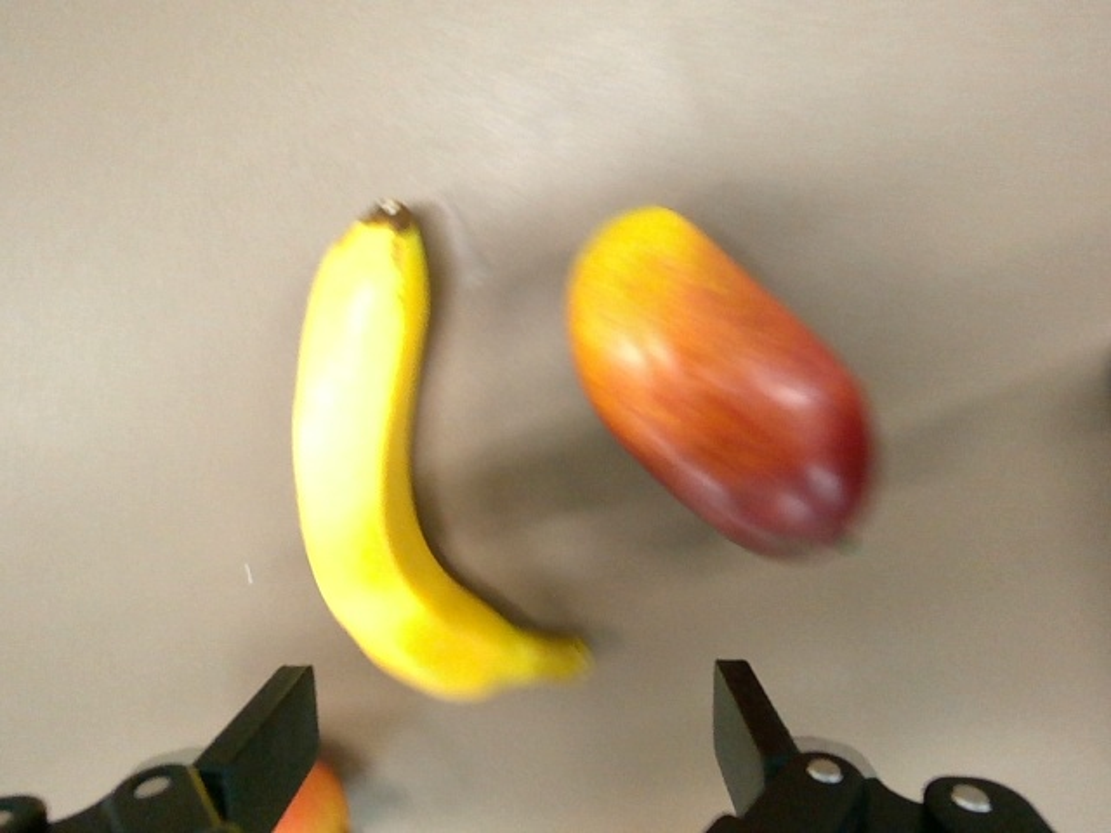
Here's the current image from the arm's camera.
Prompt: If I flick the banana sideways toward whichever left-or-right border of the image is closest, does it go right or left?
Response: left

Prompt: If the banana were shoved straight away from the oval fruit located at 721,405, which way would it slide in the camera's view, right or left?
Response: left

